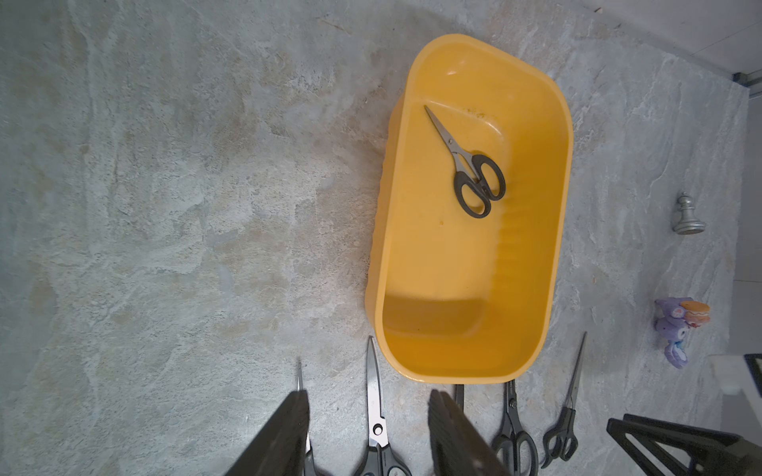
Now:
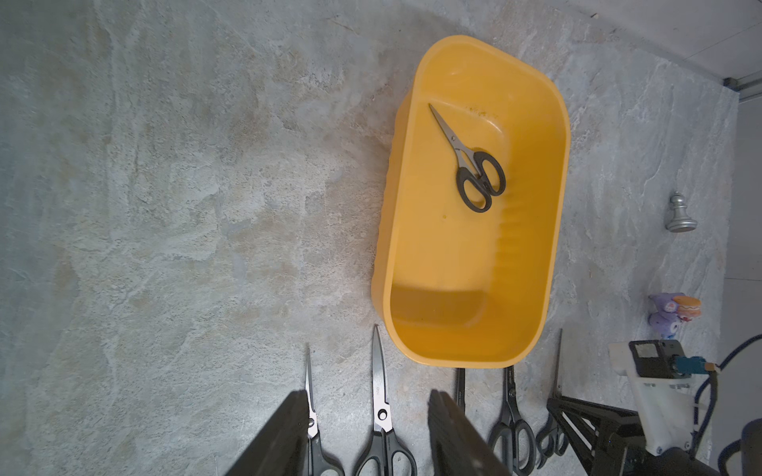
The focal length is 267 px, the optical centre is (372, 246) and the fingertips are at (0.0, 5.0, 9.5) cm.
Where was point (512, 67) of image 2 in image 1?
[510, 66]
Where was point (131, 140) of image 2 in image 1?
[110, 149]
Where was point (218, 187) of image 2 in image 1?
[203, 197]
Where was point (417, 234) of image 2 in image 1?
[412, 241]
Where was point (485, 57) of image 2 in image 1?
[482, 56]
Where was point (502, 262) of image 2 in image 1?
[502, 269]
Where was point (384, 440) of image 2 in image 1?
[380, 455]
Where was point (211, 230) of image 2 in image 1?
[196, 242]
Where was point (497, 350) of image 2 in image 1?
[497, 363]
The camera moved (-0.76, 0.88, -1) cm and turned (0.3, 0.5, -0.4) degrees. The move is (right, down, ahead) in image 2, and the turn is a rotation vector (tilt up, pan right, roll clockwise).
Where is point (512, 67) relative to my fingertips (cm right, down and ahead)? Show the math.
Same point in image 1: (510, 66)
Lens distortion: small
Without the rotation = (510, 66) rotated by (-0.3, -0.5, 0.4) degrees = (508, 70)
Shift in x = 508 - 512 = -4 px, too small to triangulate
Depth by eye ≈ 22.3 cm
Right of the camera ≈ 11.7 cm
Down from the camera ≈ -14.1 cm
From the fingertips = (right, down, depth) - fingertips = (11.7, -14.1, 22.3) - (0.0, 5.0, 9.5) = (11.7, -19.1, 12.8) cm
If I closed now, would that point be between the fingertips? no
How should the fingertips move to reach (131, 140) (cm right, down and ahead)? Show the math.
Same point in image 1: (110, 149)
Lens distortion: small
Without the rotation = (110, 149) rotated by (-0.3, -0.5, 0.4) degrees = (107, 148)
Shift in x = 107 - 131 = -24 px
Pixels from centre = 107 - 372 = -265 px
Depth = (focal length * move right - pixels from centre * move ahead) / shift = (267 * (-0.76) - (-265) * (-1)) / (-24) = (-202.92 - 265) / (-24) = -467.92 / (-24) = 19.5 cm
Right of the camera ≈ -17.6 cm
Down from the camera ≈ -7.4 cm
From the fingertips = (right, down, depth) - fingertips = (-17.6, -7.4, 19.5) - (0.0, 5.0, 9.5) = (-17.6, -12.4, 10.0) cm
If I closed now, would that point be between the fingertips? no
